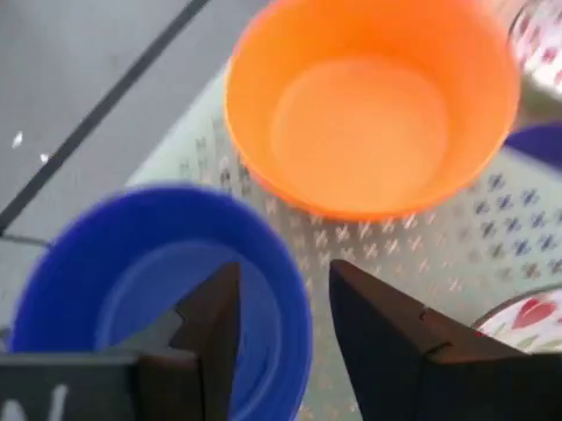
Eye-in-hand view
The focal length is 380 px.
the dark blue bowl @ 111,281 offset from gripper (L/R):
left by 7.9 cm
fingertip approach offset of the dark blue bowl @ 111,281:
6.4 cm
